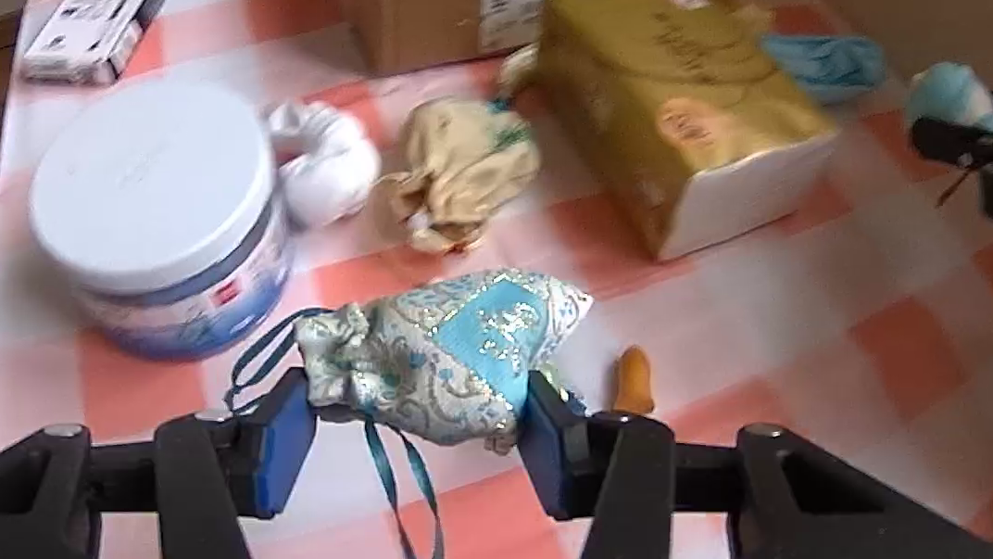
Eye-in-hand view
Query: Would the white-lidded tub at (161, 201) have to move rightward in the picture to reach its centre?
Result: yes
Query: Is less or more of the white-lidded tub at (161, 201) found on the photo's right half than on its left half?
Result: less
Query: For someone facing the lens head-on, which arm, right or left, would have to reach across their body to touch the rolled white sock at (328, 164)?
Result: left
